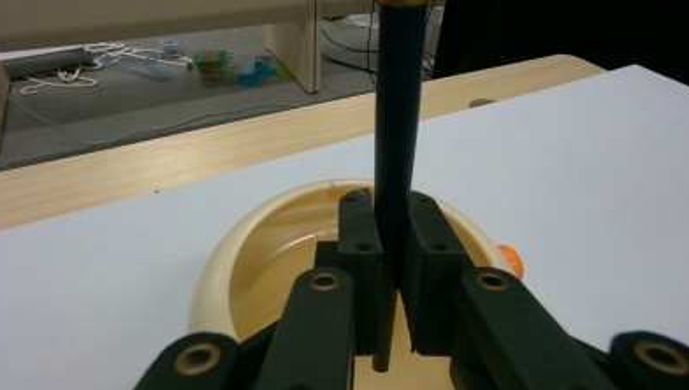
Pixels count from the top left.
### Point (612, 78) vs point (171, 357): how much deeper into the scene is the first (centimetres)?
40.8 cm

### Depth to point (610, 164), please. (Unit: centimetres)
33.3 cm

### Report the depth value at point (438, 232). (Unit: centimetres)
8.5 cm

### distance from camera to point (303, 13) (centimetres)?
148.4 cm

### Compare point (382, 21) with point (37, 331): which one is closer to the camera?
Point (382, 21)

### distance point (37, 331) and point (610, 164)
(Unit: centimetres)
42.8 cm

